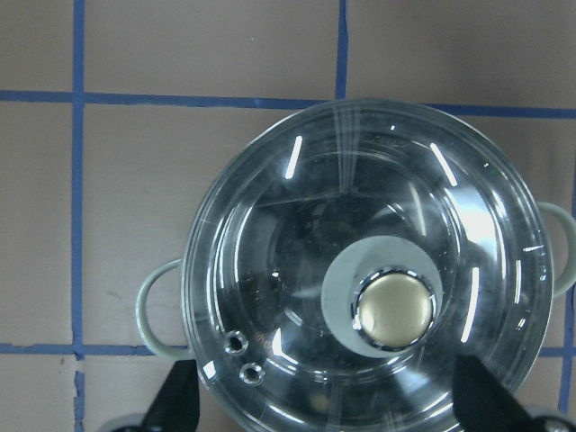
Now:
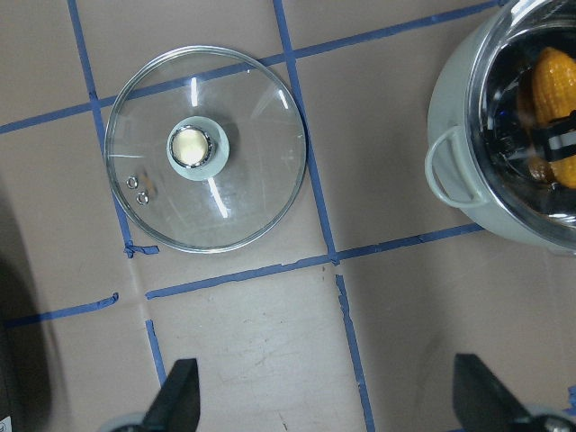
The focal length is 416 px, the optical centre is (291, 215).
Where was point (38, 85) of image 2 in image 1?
out of view
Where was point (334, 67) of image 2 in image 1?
[129, 125]
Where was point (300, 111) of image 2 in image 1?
[76, 166]
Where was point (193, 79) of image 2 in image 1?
out of view
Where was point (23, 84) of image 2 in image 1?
out of view
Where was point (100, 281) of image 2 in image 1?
out of view
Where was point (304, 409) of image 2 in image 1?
out of view
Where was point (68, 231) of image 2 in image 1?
out of view
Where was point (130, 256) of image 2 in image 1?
out of view
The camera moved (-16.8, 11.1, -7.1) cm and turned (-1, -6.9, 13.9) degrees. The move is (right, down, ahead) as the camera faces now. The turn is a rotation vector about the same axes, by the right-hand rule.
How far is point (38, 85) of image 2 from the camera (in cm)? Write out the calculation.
Same point in image 1: out of view, so can't triangulate
Depth by eye: about 49.9 cm
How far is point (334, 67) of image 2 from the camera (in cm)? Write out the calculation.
Same point in image 1: (129, 125)
Lens distortion: small
With the camera's turn undone = (129, 125) rotated by (1, 6.9, -13.9) degrees = (167, 155)
Parallax in x = 167 - 334 = -167 px
Pixels from centre = 167 - 291 = -124 px
Depth = (focal length * move right - pixels from centre * move ahead) / parallax = (416 * (-16.8) - (-124) * (-7.1)) / (-167) = (-6988.8 - 880.4) / (-167) = -7869.2 / (-167) = 47.1 cm
